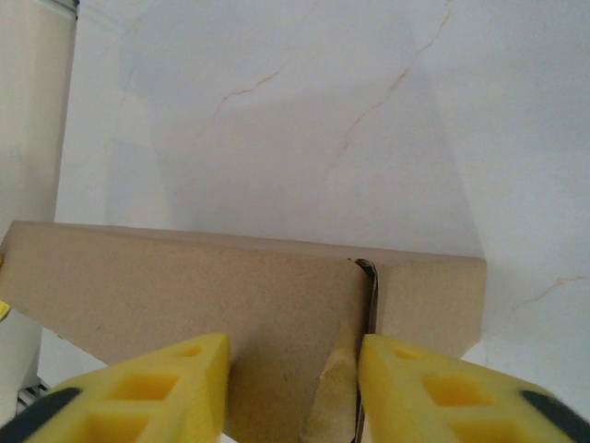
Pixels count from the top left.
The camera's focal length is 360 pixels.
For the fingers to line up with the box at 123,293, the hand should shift 2.9 in left.
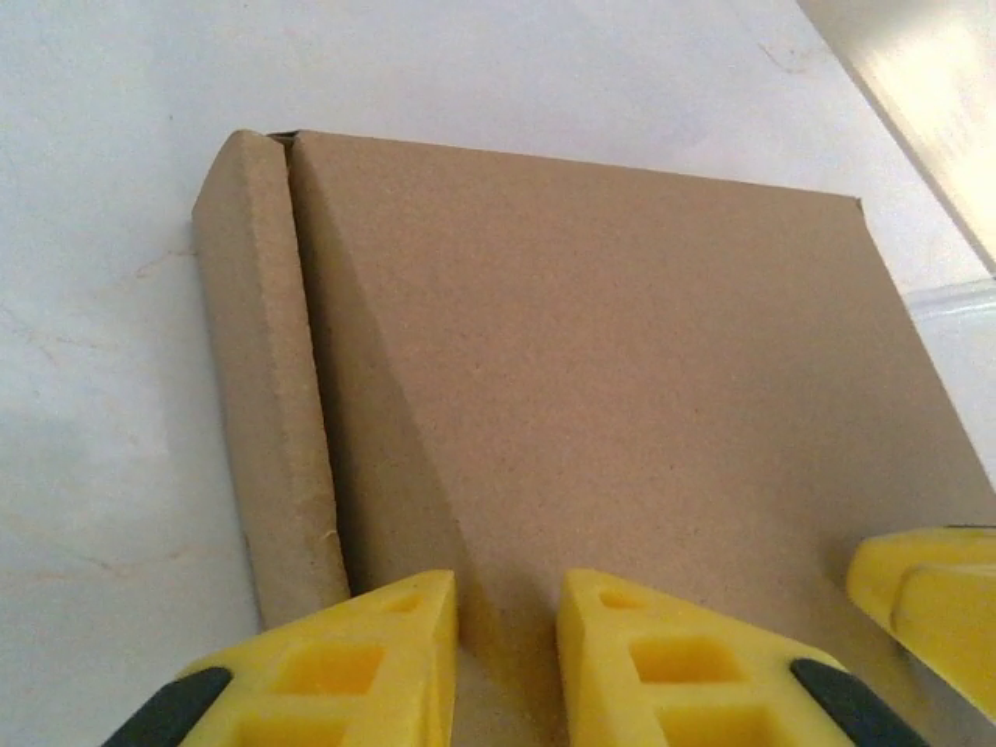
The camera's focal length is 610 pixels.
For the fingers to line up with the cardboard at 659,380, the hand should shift 1.3 in right.
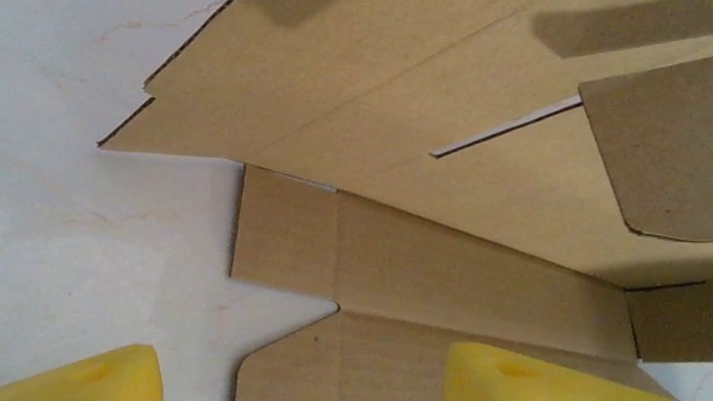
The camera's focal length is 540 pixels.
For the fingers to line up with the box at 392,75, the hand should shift 0.9 in right.
